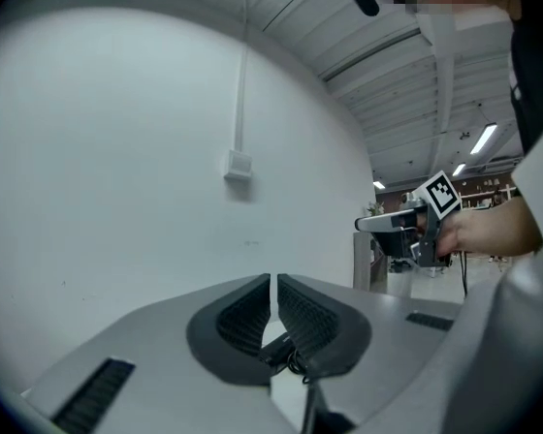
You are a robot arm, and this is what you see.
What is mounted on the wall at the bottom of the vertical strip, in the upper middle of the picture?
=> A small white box
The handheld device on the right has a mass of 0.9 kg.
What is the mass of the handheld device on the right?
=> The handheld device has a mass of 0.9 kg.
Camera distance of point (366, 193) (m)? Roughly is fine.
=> 1.45 m
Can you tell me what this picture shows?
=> A wide-angle view from a gripper with dark jaws over a grey surface, with a white wall behind and a person's arm holding a handheld device with a black-and-white marker on the right.
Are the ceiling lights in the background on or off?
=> The ceiling lights are on.
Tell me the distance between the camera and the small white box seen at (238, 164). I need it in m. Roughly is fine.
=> 0.45 m
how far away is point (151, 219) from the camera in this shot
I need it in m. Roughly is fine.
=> 0.32 m
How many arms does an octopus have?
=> Eight
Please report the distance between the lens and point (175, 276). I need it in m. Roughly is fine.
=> 0.35 m
